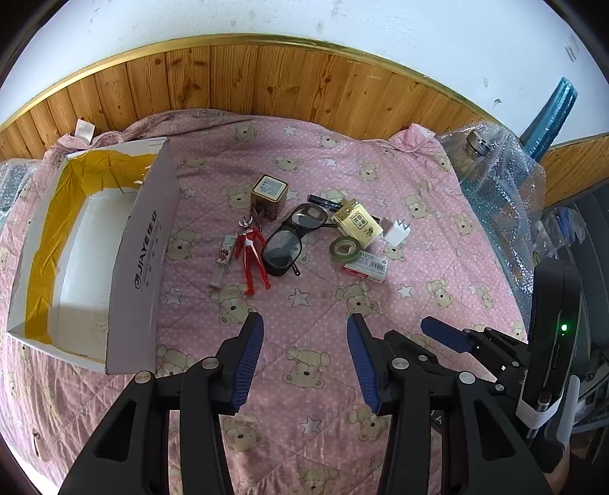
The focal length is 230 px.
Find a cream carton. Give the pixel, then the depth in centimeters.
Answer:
(358, 223), 36.8 centimeters

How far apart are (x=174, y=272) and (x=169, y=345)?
0.10m

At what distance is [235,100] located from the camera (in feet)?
1.28

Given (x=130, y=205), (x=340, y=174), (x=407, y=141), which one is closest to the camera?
(x=130, y=205)

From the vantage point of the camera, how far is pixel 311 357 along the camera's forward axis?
0.947 feet

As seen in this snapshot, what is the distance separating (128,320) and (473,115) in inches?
31.97

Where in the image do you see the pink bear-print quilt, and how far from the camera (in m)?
(305, 312), 0.314 m

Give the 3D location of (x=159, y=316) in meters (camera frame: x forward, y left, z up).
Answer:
(0.268, 0.197, -0.079)

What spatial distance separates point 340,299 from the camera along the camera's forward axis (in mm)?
334

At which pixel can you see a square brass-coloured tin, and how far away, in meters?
[269, 194], 0.333 meters

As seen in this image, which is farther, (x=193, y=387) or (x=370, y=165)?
(x=370, y=165)

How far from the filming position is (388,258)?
0.38 m

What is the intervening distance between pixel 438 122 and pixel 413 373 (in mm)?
635

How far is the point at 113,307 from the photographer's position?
157 mm

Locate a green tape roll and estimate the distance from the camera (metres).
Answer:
(345,248), 0.365 metres

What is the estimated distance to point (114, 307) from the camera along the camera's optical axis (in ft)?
0.52

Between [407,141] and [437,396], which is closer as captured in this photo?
[437,396]

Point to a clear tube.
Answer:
(225, 259)

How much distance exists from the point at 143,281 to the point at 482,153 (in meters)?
0.71

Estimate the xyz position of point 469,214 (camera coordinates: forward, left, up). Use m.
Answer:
(0.469, -0.409, 0.108)

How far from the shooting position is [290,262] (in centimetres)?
32.3

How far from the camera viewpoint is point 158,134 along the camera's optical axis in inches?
15.00

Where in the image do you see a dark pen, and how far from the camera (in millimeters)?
[324, 201], 396 millimeters
